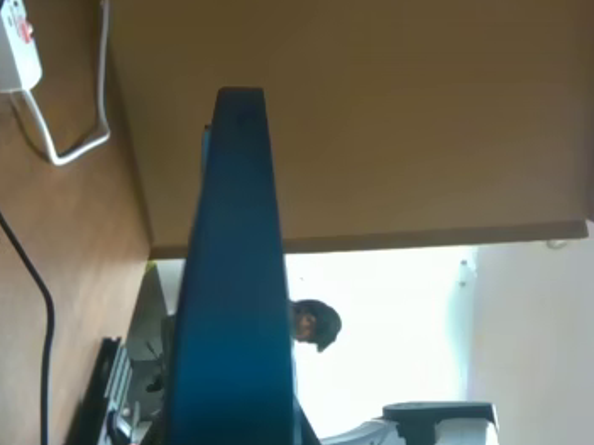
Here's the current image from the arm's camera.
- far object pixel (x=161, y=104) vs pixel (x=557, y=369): pixel (x=557, y=369)
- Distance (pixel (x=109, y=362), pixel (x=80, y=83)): 0.351m
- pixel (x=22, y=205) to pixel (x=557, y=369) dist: 3.187m
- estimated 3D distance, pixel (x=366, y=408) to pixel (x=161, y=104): 2.677m
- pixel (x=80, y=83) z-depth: 0.669m
